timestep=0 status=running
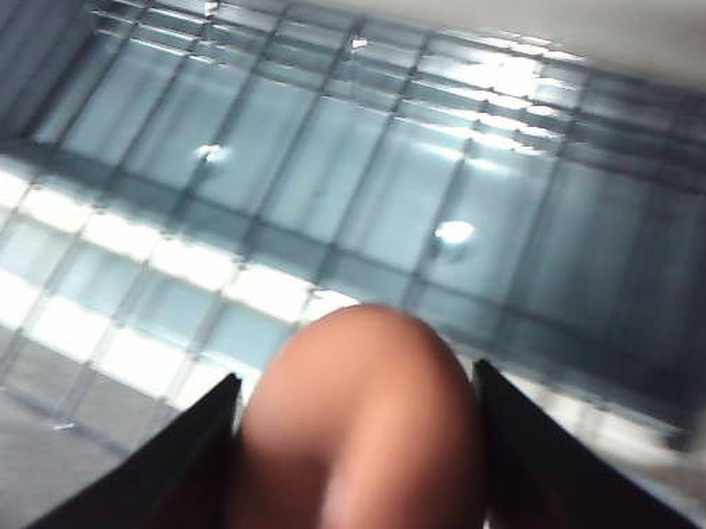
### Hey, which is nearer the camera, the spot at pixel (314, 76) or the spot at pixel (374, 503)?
Closer: the spot at pixel (374, 503)

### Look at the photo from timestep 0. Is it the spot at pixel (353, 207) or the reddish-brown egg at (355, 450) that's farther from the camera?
The spot at pixel (353, 207) is the more distant one.

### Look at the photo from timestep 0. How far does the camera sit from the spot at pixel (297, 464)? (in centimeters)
Around 9.6 cm.

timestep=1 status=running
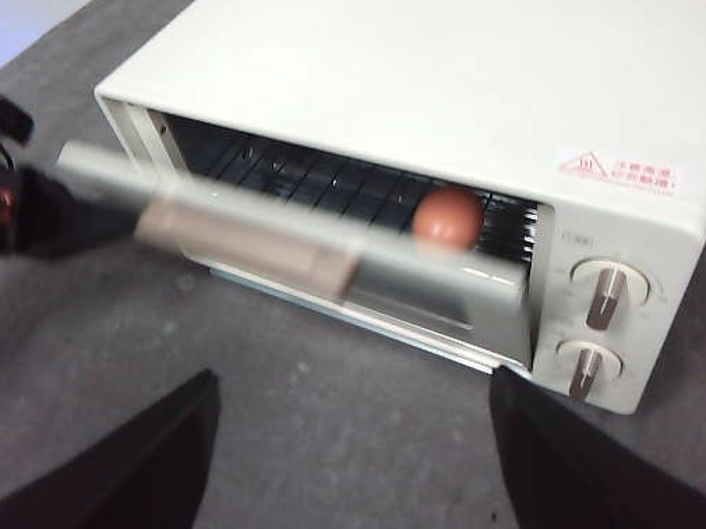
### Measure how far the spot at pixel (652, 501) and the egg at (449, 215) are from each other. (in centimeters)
I get 34.1 cm.

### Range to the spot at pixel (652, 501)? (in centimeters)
It's roughly 7.5 cm from the lens.

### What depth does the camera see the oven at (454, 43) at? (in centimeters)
It's about 37.2 cm away.

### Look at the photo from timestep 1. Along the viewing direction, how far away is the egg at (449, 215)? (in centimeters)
I'd say 41.0 cm.

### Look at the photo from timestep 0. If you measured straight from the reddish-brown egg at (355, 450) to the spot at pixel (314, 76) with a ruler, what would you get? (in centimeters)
19.9 cm

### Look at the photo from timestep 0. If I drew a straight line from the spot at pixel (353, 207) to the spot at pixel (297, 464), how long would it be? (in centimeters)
15.4 cm

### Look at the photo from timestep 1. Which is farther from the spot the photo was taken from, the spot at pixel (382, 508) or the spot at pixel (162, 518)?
The spot at pixel (382, 508) is further away.

